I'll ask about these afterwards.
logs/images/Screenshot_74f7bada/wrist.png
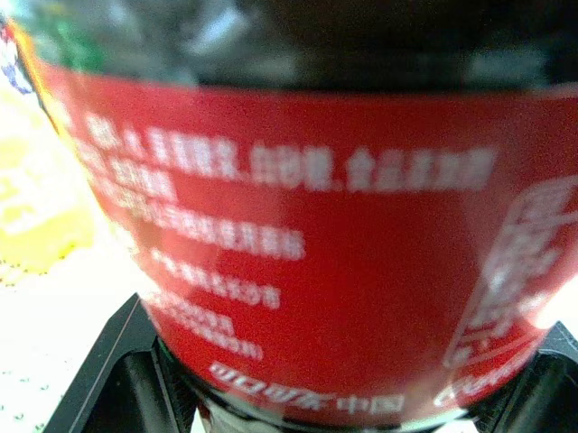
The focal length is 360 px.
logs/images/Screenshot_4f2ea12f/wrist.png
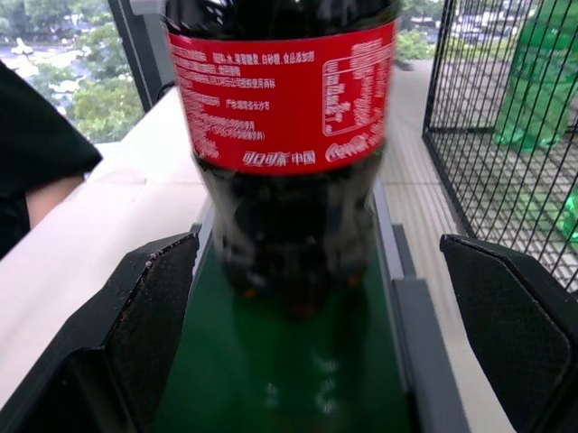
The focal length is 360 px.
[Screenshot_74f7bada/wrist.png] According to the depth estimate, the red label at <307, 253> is four centimetres from the camera.
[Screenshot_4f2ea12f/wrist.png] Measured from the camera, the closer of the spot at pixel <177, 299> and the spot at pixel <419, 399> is the spot at pixel <177, 299>.
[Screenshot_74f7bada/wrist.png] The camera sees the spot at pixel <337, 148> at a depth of four centimetres.
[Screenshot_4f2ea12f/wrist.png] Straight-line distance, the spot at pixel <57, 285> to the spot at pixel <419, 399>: twenty-five centimetres.
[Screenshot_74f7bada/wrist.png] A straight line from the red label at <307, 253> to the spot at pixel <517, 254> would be three centimetres long.
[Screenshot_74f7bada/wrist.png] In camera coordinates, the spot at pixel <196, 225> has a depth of four centimetres.
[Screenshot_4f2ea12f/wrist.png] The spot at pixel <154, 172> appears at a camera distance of thirty-six centimetres.
